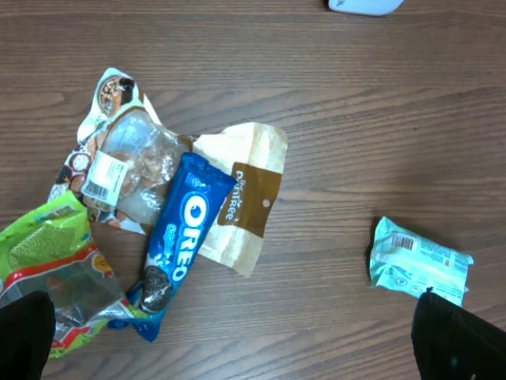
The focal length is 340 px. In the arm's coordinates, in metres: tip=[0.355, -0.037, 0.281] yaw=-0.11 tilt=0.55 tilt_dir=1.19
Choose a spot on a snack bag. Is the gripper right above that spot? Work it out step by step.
Snack bag: pixel (41, 257)
Spot straight below the gripper: (188, 243)
Gap right in the picture ≈ -0.133 m
Gap up in the picture ≈ -0.012 m
Picture right, in the arm's axes = (cos(yaw), sin(yaw)) = (cos(-0.11), sin(-0.11)) = (0.994, -0.110)
Picture up, in the arm's axes = (-sin(yaw), cos(yaw)) = (0.110, 0.994)
Move = gap right · picture right + gap up · picture up = -0.133 · (0.994, -0.110) + (-0.012) · (0.110, 0.994) = (-0.134, 0.003) m
Target = tip + move = (0.355, -0.037) + (-0.134, 0.003) = (0.221, -0.034) m
Distance to move = √((-0.134)² + 0.003²) = 0.134 m
Lined up (within 0.02 m)? 0.134 ≥ 0.02, so no
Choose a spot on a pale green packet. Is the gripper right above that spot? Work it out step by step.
Pale green packet: pixel (413, 265)
Spot straight below the gripper: (188, 243)
Gap right in the picture ≈ 0.253 m
Gap up in the picture ≈ -0.026 m
Picture right, in the arm's axes = (cos(yaw), sin(yaw)) = (cos(-0.11), sin(-0.11)) = (0.994, -0.110)
Picture up, in the arm's axes = (-sin(yaw), cos(yaw)) = (0.110, 0.994)
Move = gap right · picture right + gap up · picture up = 0.253 · (0.994, -0.110) + (-0.026) · (0.110, 0.994) = (0.249, -0.054) m
Target = tip + move = (0.355, -0.037) + (0.249, -0.054) = (0.604, -0.091) m
Distance to move = √(0.249² + (-0.054)²) = 0.255 m
Lined up (within 0.02 m)? 0.255 ≥ 0.02, so no
